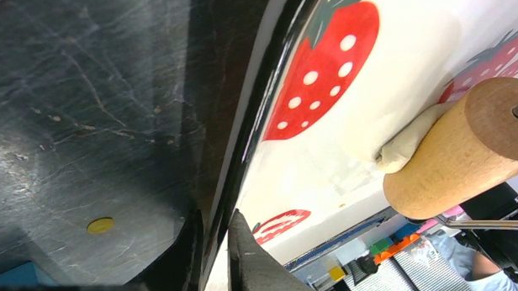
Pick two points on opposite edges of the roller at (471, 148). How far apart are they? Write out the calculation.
Real size ≈ 4.2 cm
Opposite edges: (450, 106), (491, 187)
Apparent size = √((491 - 450)² + (187 - 106)²) = 91 px
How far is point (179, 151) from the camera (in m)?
0.104
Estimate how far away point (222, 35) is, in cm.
7.5
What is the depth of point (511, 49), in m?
0.171
